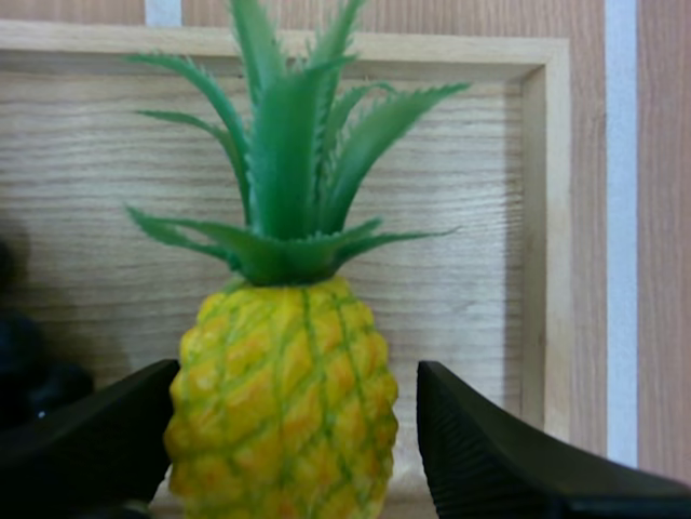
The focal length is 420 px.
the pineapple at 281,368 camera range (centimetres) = 8
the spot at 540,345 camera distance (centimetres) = 13
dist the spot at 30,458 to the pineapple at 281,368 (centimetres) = 4
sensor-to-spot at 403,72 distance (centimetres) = 13
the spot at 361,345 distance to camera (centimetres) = 9
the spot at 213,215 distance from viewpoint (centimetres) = 14
